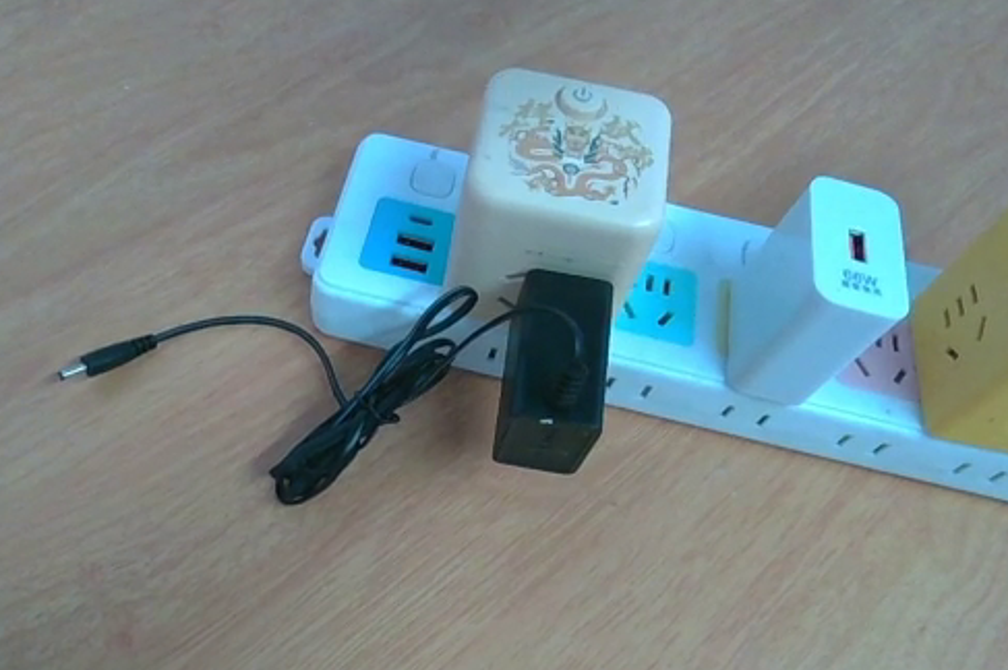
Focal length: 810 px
1. Getting the white charger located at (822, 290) to the small black adapter located at (551, 406) means moving it which way on screen, right or left?
1: right 2: left
2
2. To sit in the horizontal centre of the image, should the yellow cube adapter located at (988, 321) move right or left?
1: left 2: right
1
3. Using the wrist camera's axes, express the position of the small black adapter located at (551, 406) relative to the cream cube adapter located at (564, 193) as left/right, up/down and forward/back distances.
1: left by 0.4 cm / up by 5.8 cm / back by 0.3 cm 2: left by 0.4 cm / down by 5.8 cm / back by 0.3 cm
2
4. Does the width of the small black adapter located at (551, 406) fall short of 5 cm?
1: Yes 2: No
1
5. which way does the yellow cube adapter located at (988, 321) move in the image to get to the cream cube adapter located at (564, 193), up or down?
1: up 2: down
1
